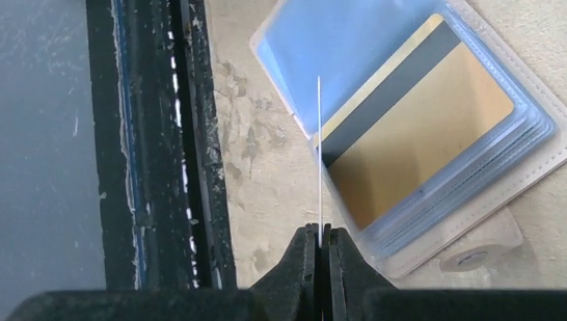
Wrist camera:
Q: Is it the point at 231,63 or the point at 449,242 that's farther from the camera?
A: The point at 231,63.
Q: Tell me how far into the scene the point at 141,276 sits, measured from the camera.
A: 349 mm.
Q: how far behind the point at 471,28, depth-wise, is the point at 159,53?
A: 155 mm.
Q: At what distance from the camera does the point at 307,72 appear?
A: 231 mm.
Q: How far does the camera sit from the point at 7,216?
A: 525 mm.
